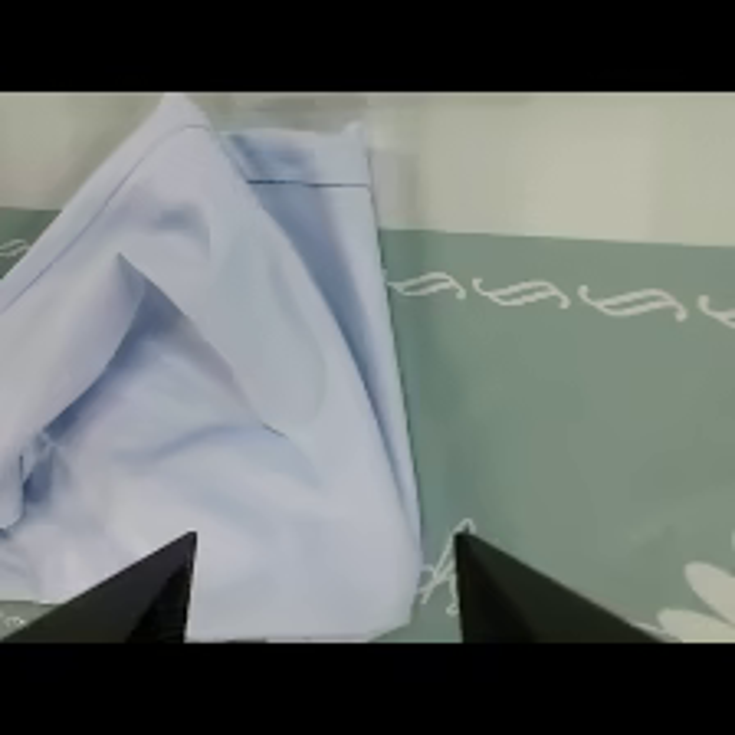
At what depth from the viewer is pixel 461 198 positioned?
0.826ft

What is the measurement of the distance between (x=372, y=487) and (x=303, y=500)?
1.37 inches

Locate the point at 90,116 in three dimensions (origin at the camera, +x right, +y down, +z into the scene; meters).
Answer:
(-0.097, -0.124, 0.319)

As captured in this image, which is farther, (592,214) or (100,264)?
(100,264)

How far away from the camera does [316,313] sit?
293mm

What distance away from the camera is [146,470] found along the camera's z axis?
362mm

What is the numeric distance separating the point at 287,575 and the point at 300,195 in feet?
0.54

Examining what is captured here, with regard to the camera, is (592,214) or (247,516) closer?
(592,214)

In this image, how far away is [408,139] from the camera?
0.26m

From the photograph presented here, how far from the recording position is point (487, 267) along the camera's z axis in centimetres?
25.4

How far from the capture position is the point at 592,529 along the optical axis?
26.3cm

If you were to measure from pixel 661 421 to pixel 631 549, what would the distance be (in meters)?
0.05

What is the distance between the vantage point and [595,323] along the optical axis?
0.24 meters

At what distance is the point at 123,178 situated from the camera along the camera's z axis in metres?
0.31

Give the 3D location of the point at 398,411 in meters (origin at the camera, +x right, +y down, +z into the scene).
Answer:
(0.031, 0.001, 0.288)

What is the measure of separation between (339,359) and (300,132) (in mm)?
85

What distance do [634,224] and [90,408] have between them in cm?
25.4

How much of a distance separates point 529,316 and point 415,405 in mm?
55

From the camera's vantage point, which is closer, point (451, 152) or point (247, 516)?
point (451, 152)

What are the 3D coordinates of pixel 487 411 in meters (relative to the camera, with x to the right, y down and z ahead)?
(0.060, 0.001, 0.270)

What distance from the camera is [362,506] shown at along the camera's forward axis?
1.011 feet
